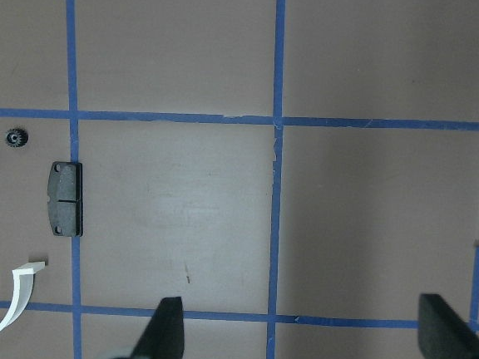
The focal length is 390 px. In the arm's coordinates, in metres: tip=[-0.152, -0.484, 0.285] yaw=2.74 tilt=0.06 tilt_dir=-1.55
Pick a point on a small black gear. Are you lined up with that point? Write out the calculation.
Small black gear: pixel (15, 136)
Where the gripper would land: (287, 199)
Gap right in the image ≈ -0.319 m
Gap up in the image ≈ 0.082 m
Image right, in the arm's axes = (cos(yaw), sin(yaw)) = (cos(2.74), sin(2.74)) = (-0.920, 0.391)
Image up, in the arm's axes = (-sin(yaw), cos(yaw)) = (-0.391, -0.920)
Move = gap right × image right + gap up × image up = -0.319 × (-0.920, 0.391) + 0.082 × (-0.391, -0.920) = (0.261, -0.200) m
New position = tip + move = (-0.152, -0.484) + (0.261, -0.200) = (0.109, -0.684) m
Distance to move = √(0.261² + (-0.200)²) = 0.329 m
Lined up (within 0.02 m)? 0.329 ≥ 0.02, so no
